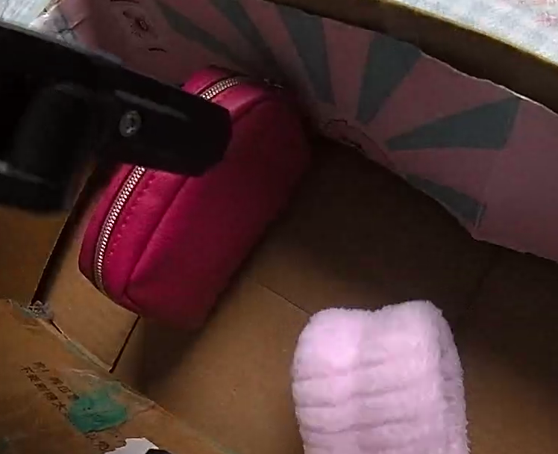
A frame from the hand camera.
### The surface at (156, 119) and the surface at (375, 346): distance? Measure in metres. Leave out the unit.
0.086

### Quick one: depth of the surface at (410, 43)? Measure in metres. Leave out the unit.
0.115

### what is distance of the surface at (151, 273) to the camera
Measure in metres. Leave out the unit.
0.155

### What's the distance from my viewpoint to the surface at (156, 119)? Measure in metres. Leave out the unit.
0.101

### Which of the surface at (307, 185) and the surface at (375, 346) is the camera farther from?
surface at (307, 185)

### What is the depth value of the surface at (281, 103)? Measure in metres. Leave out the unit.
0.167

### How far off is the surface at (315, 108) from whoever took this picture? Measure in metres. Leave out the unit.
0.177

